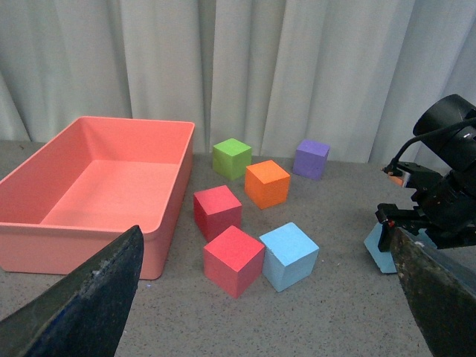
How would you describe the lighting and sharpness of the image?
The scene is evenly lit and the objects look sharp and clear.
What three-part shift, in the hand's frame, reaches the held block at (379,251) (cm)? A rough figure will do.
Right 20 centimetres, down 24 centimetres and forward 25 centimetres
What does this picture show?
It shows a red open bin beside several colourful cubes on a grey surface, with a black robotic gripper at a light blue block on the right and dark gripper fingers at the bottom edge.
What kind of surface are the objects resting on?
They are resting on a flat, dark grey surface.
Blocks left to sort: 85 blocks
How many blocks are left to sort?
85 blocks
